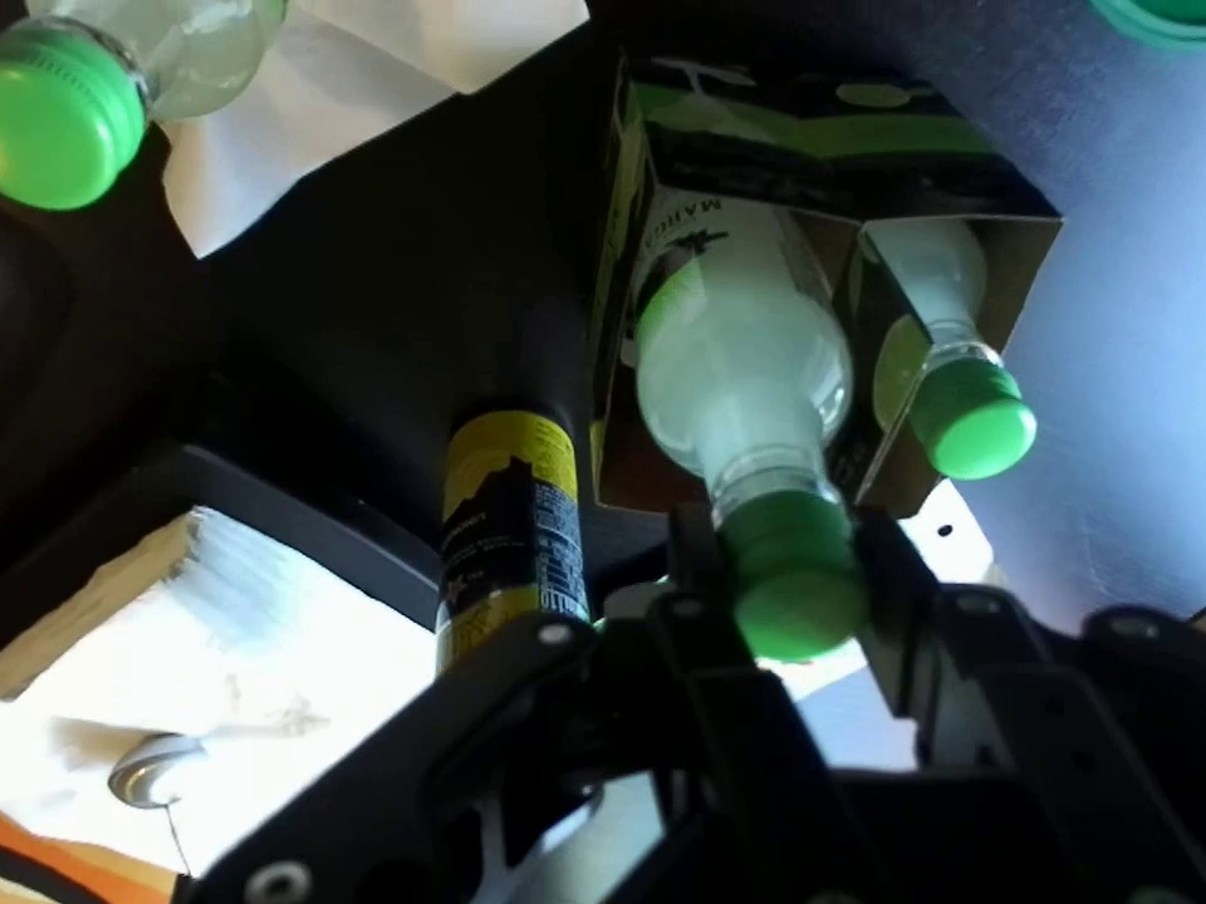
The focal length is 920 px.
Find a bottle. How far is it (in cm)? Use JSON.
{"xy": [744, 365], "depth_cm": 18.5}
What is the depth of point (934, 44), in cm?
32.5
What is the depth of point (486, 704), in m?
0.103
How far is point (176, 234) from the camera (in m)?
0.344
